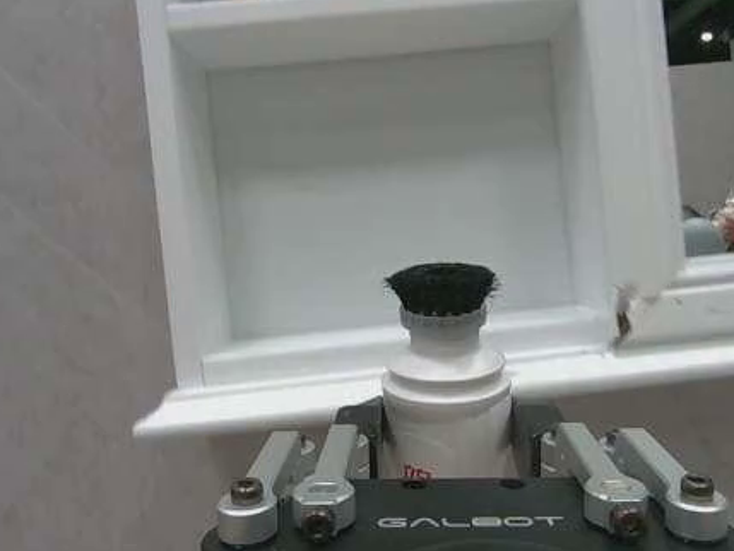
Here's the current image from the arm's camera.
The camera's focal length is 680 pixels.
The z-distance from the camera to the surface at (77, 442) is 0.544 m.
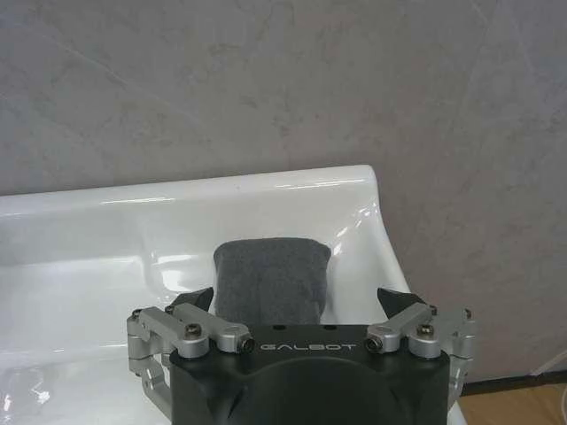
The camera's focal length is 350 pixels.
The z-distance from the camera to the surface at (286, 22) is 0.238 m.
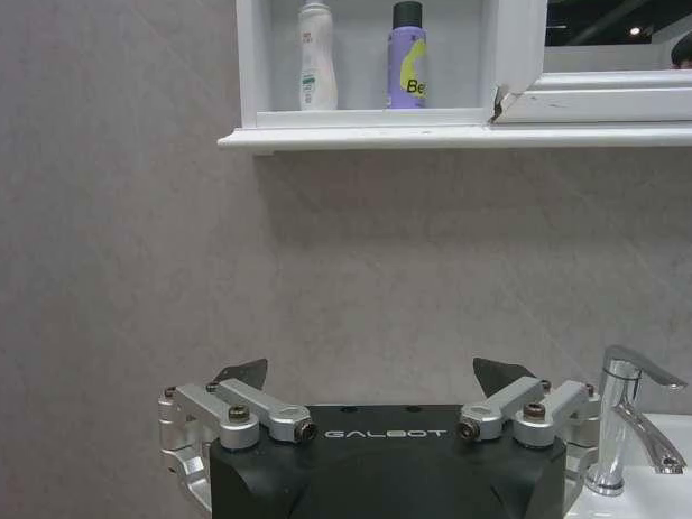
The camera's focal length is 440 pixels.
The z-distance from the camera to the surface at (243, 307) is 0.656 m.
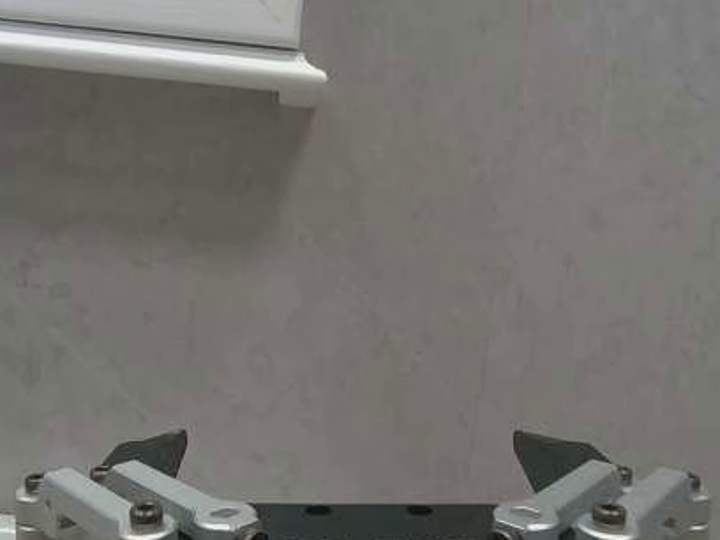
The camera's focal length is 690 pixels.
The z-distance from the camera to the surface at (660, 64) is 0.570 m.
